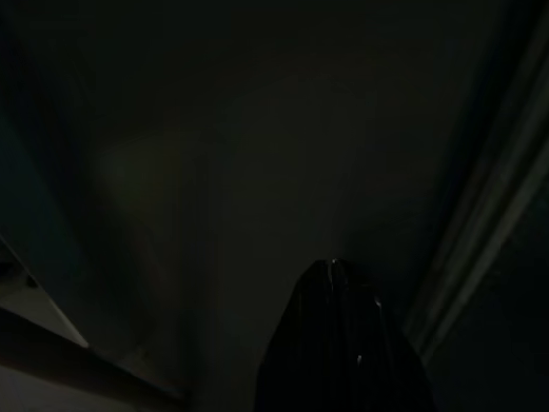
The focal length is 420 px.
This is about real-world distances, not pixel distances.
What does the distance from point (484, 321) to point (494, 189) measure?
33mm

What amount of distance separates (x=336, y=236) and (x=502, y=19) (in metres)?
0.06

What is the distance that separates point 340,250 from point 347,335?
0.03 metres

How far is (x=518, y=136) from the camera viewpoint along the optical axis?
0.07 meters

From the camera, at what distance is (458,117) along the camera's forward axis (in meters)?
0.07

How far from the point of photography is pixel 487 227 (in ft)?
0.24

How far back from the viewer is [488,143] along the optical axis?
68mm

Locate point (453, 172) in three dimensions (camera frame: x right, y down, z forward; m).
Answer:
(0.032, -0.006, 0.074)

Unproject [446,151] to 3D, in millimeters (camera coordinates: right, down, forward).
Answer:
(30, -10, 73)

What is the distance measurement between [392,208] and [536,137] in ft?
0.10

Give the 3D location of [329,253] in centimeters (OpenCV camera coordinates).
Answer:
(1.5, 1.3, 11.0)

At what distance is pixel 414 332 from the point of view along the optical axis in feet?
0.33

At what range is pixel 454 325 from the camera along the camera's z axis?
0.09 m

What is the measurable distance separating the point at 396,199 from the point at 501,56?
0.03 m

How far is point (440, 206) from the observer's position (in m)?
0.08

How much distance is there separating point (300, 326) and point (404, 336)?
0.064 ft

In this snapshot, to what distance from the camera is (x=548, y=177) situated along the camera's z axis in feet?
0.21

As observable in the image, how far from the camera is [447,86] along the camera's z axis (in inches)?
2.69
